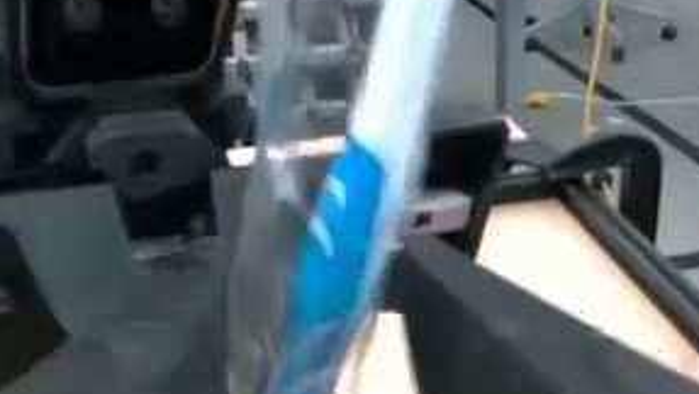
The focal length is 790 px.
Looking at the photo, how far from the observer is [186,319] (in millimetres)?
78

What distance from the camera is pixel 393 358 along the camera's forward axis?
521 millimetres

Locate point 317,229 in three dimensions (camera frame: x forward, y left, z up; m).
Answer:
(0.086, 0.004, -0.003)

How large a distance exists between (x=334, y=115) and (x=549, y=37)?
147.06 inches

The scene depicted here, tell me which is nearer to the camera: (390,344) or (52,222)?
(52,222)

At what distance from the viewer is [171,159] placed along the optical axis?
0.564ft

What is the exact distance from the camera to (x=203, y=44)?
175mm

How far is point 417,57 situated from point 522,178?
0.63 m

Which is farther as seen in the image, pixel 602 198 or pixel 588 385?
pixel 602 198

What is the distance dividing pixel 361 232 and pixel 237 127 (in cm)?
11.0

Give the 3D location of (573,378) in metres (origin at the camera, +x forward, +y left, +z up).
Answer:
(0.071, -0.018, -0.015)

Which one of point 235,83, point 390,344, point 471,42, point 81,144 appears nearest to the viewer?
point 81,144

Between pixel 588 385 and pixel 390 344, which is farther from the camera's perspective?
pixel 390 344

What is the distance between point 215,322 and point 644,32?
391.8 centimetres

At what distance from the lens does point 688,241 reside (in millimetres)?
2186

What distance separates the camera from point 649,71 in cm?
330.7

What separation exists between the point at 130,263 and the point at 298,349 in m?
0.06

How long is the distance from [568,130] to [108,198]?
9.261 feet

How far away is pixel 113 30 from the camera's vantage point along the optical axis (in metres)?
0.16

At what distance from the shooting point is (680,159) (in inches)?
102.15

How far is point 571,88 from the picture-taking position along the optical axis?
125.84 inches

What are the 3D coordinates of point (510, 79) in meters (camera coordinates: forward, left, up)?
(2.745, -0.528, 0.403)

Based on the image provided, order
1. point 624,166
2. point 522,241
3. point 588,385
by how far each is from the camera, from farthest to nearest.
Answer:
point 624,166
point 522,241
point 588,385
